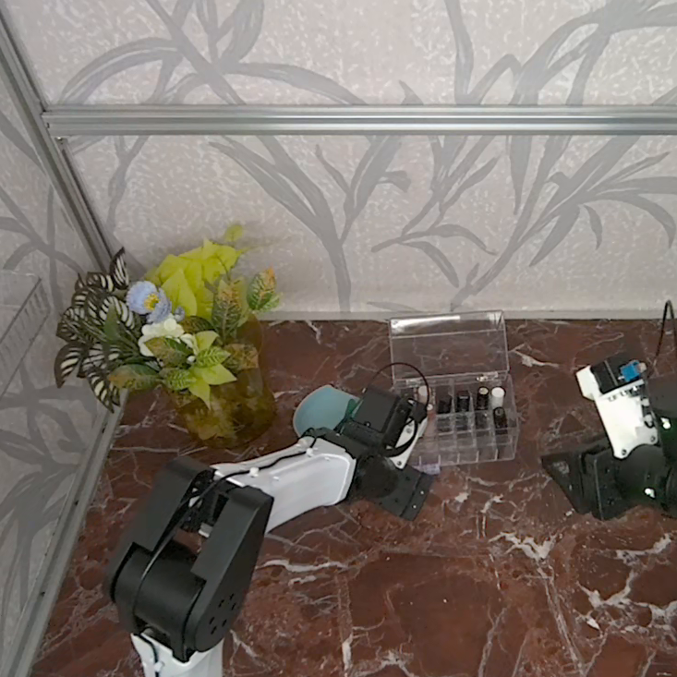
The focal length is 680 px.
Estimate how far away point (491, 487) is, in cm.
101.2
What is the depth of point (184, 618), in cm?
49.8
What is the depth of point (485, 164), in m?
1.050
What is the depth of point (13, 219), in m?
0.939
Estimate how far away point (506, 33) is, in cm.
89.6
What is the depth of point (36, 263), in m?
0.993
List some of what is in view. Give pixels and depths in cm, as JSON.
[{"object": "clear acrylic lipstick organizer", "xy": [465, 353], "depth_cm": 118.3}, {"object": "artificial flowers in yellow vase", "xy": [187, 328], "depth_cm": 89.8}]
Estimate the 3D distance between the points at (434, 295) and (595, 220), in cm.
31.0
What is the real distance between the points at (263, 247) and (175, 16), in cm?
38.1
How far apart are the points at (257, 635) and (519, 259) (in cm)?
72.9
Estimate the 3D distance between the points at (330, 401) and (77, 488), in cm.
41.7
